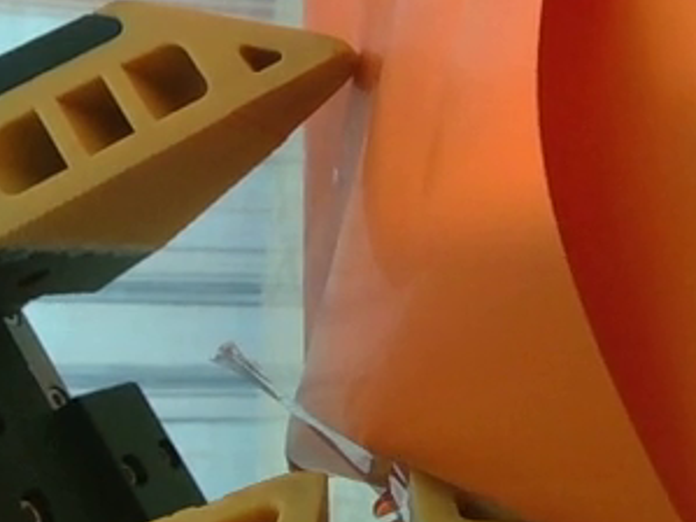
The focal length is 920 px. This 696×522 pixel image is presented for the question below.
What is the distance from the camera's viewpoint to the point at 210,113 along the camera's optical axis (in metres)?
0.14

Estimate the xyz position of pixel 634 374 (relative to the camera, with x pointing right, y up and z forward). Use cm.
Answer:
(1.9, -0.7, 6.1)

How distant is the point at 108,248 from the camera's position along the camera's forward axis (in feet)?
0.53

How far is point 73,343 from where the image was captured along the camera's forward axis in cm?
72.4

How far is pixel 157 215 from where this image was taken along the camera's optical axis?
0.16 metres

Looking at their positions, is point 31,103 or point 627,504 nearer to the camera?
point 627,504

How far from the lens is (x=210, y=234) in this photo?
0.73 m

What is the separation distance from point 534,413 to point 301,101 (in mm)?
87

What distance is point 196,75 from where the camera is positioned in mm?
144

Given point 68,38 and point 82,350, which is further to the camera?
point 82,350

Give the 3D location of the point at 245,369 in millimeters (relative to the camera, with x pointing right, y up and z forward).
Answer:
(-82, -86, 753)

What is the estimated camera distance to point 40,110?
136mm

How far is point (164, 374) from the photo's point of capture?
74.2cm

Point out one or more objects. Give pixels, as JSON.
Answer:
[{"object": "clear tape strip", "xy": [306, 420]}]

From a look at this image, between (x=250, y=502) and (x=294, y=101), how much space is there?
78 millimetres

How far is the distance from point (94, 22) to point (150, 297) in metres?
0.61
